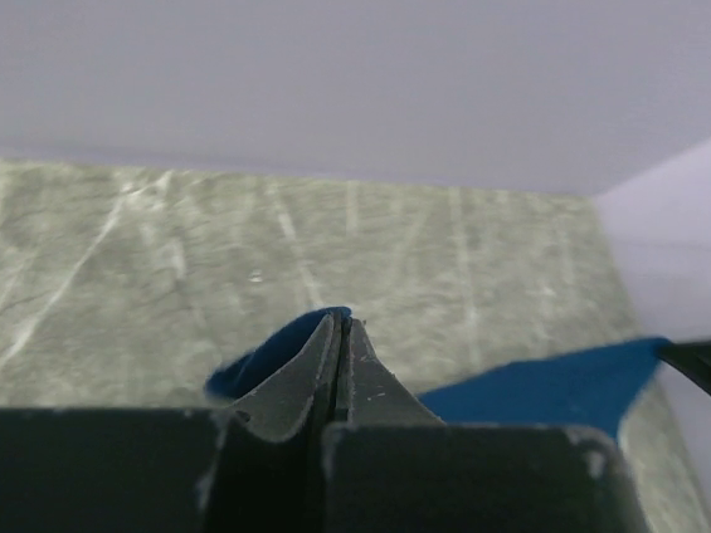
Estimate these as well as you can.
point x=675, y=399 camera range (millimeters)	709
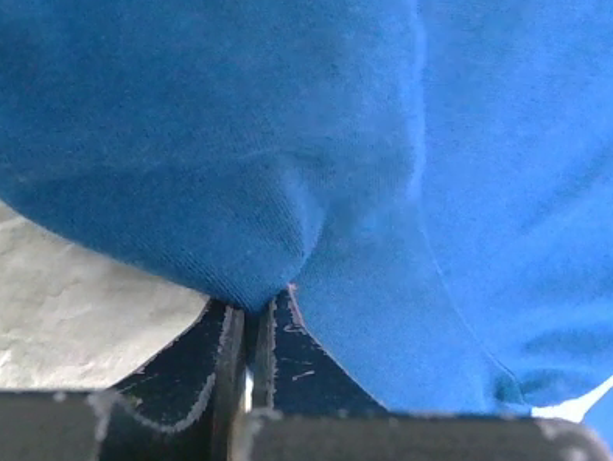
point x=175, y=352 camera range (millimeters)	95
